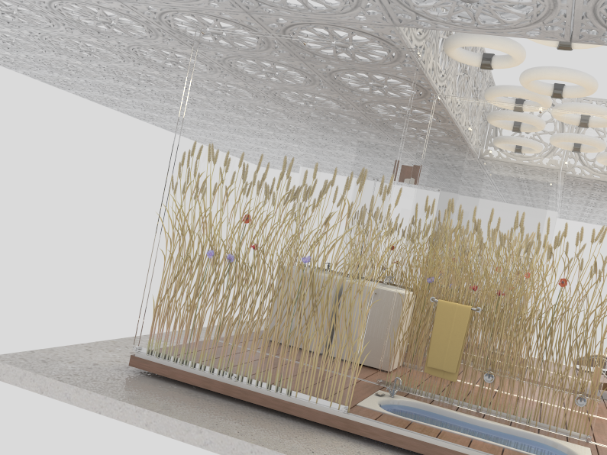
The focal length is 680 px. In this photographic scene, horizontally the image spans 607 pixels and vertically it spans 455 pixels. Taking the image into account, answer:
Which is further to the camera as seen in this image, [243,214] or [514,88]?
[514,88]

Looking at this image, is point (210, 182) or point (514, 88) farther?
point (514, 88)

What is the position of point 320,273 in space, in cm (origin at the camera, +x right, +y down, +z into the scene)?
(12, 33, 486)

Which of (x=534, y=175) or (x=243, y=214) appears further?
(x=534, y=175)

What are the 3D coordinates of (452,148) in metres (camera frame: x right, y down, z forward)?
(1.29, -0.68, 5.84)

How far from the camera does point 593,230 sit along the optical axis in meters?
5.40

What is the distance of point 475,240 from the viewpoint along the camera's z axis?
225 inches

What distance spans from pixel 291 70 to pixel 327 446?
2.70 metres

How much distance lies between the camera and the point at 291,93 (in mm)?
5044

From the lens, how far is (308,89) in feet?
16.4

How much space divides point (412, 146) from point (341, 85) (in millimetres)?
2501

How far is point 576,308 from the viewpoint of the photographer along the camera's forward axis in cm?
540

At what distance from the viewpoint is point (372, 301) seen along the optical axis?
669 centimetres

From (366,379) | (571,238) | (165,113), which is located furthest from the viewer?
(165,113)

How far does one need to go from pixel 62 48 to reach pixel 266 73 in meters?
4.31

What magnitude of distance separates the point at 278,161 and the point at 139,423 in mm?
2080

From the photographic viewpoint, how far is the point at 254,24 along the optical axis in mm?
5645

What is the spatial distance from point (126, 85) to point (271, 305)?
6.38 m

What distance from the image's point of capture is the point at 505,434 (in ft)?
17.1

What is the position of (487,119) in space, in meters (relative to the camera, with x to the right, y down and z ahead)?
(1.57, -0.92, 5.76)

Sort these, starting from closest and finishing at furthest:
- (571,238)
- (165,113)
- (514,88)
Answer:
(571,238) < (514,88) < (165,113)

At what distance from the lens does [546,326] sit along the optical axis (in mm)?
5470

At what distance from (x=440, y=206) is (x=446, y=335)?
1.11 m
